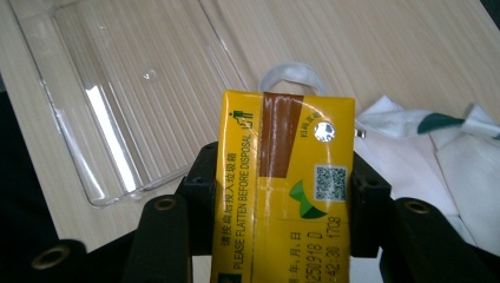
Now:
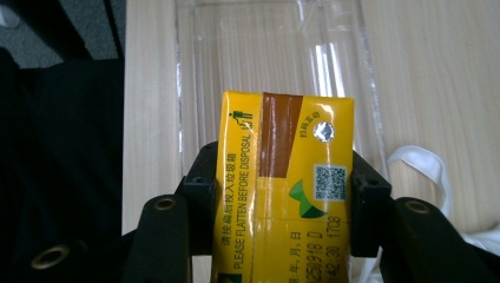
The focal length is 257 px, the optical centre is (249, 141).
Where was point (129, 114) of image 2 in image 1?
[25, 127]
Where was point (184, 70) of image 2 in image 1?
[65, 70]
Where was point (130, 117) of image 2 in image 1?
[27, 129]
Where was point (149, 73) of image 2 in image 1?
[32, 84]
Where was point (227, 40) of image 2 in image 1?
[96, 31]
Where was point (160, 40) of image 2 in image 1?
[32, 51]
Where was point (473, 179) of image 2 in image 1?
[349, 73]
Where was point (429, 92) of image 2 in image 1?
[290, 15]
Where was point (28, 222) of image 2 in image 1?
out of view
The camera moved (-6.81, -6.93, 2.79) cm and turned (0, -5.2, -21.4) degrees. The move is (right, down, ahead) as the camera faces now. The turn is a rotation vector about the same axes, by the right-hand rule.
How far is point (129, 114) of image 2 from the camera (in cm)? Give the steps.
Match in image 1: (25, 127)
Lens distortion: small
With the camera's turn undone = (25, 127) rotated by (0, 5.2, 21.4) degrees = (81, 57)
Shift in y = 57 - 114 = -57 px
Pixels from centre = 57 - 141 = -84 px
Depth = (focal length * move down - pixels from centre * move ahead) / shift = (257 * (-6.93) - (-84) * 2.79) / (-57) = (-1781.01 - (-234.36)) / (-57) = -1546.65 / (-57) = 27.1 cm
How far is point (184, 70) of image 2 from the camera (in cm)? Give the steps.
Match in image 1: (65, 70)
Lens distortion: small
With the camera's turn undone = (65, 70) rotated by (0, 5.2, 21.4) degrees = (133, 19)
Shift in x = 133 - 184 = -51 px
Pixels from centre = 133 - 249 = -116 px
Depth = (focal length * move right - pixels from centre * move ahead) / shift = (257 * (-6.81) - (-116) * 2.79) / (-51) = (-1750.17 - (-323.64)) / (-51) = -1426.53 / (-51) = 28.0 cm
